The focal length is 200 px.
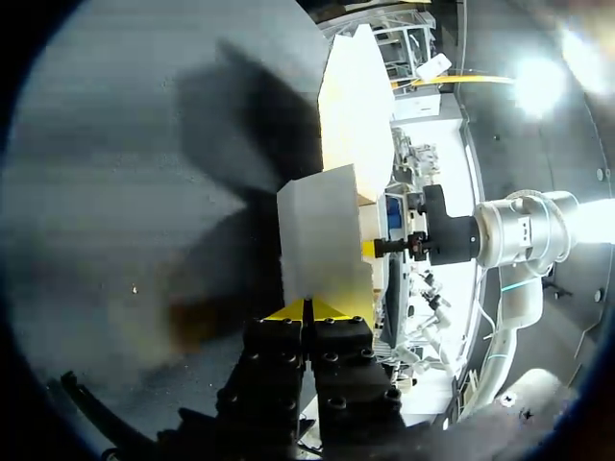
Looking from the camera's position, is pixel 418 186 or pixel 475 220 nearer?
pixel 475 220

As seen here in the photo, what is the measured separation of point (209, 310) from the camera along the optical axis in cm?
9.4

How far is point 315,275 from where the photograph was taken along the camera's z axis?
0.394 ft

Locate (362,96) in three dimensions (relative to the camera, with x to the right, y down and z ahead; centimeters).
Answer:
(4.6, -11.1, 14.6)

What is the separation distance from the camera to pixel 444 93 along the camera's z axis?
332.2 cm

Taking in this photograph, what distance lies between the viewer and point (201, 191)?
0.317ft

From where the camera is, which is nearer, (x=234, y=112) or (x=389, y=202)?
(x=234, y=112)

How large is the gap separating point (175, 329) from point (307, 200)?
10.2 cm

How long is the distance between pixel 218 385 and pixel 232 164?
13.8 cm

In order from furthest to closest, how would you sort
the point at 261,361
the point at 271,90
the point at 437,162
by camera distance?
the point at 437,162 > the point at 271,90 > the point at 261,361

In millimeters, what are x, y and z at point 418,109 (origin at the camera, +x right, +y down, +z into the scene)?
(2349, -2485, 3387)

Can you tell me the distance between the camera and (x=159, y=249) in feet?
0.242

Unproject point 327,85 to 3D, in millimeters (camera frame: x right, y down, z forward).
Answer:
(11, -84, 101)

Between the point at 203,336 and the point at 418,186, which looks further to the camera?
the point at 418,186

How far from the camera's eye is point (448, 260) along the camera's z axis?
0.719 ft

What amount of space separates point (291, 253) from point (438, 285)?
7.550 ft

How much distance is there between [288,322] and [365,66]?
0.661ft

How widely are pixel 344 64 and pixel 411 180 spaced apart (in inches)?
61.98

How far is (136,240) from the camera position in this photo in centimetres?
6.4

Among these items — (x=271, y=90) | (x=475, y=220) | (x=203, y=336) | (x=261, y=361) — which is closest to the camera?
(x=261, y=361)

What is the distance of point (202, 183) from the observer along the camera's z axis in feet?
0.318

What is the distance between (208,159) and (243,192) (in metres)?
0.033

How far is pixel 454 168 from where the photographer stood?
390.2 centimetres
